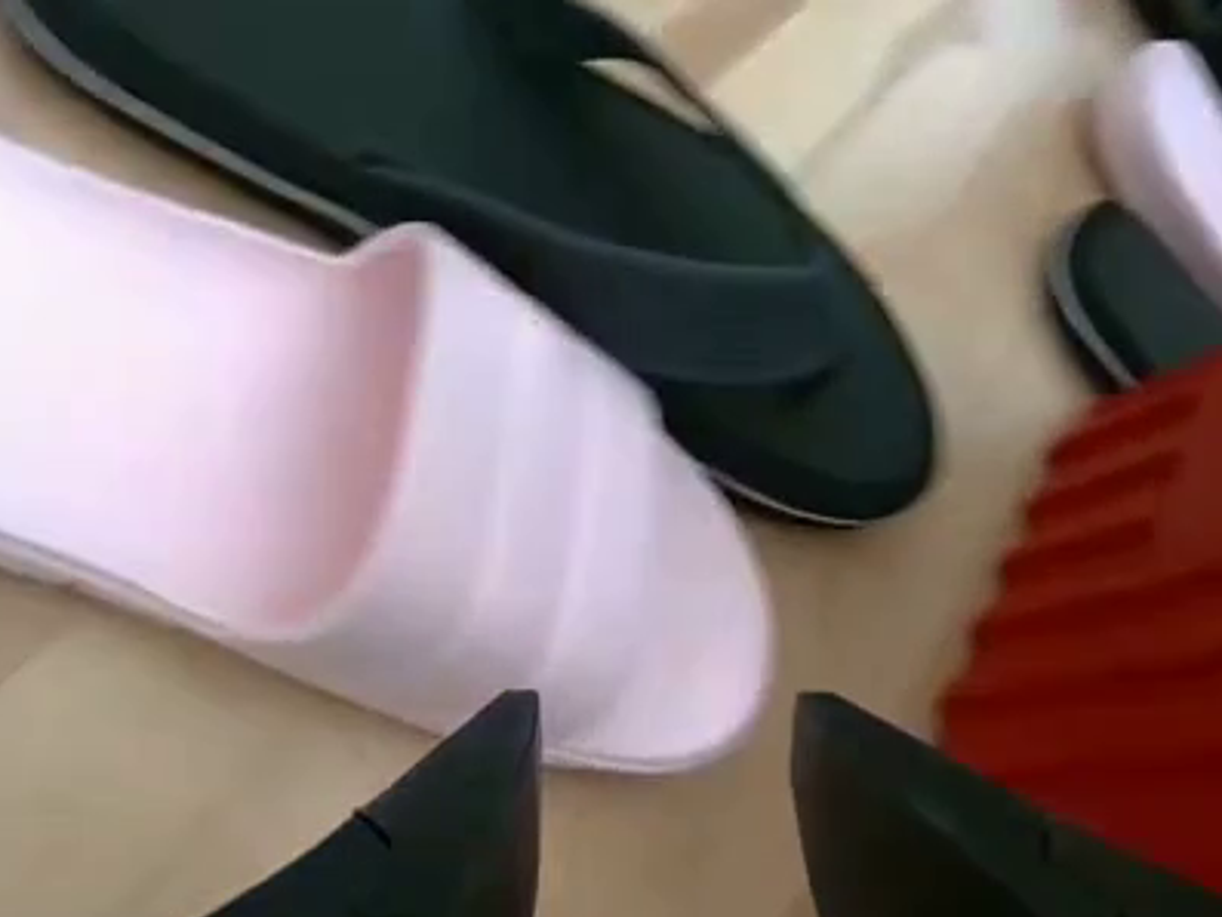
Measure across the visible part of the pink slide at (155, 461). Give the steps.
True size ≈ 8.9 cm
Edge pixels: (106, 599), (240, 229)
Size in pixels = √((240 - 106)² + (599 - 229)²) = 394 px
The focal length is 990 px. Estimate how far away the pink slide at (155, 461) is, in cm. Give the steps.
Distance from the camera = focal length × true size / size in pixels = 990 × 8.9 / 394 = 22.4 cm
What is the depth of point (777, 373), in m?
0.272
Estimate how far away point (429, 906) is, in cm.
6.0
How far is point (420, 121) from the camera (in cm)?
25.6
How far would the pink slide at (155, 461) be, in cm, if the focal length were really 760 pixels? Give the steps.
Distance from the camera = focal length × true size / size in pixels = 760 × 8.9 / 394 = 17.2 cm
